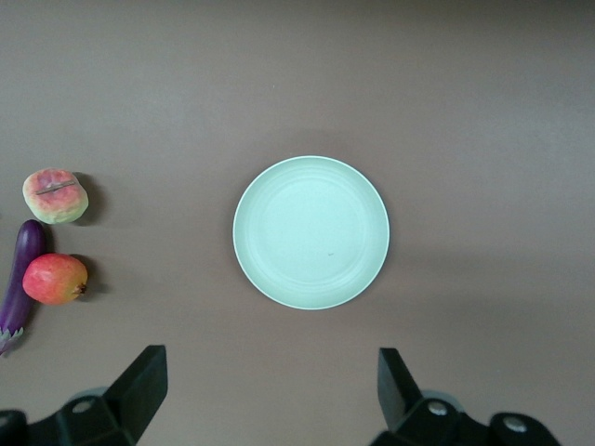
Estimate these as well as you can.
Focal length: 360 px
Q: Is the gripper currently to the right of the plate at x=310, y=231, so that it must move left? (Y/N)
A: N
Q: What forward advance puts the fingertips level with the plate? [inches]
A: 15.1 in
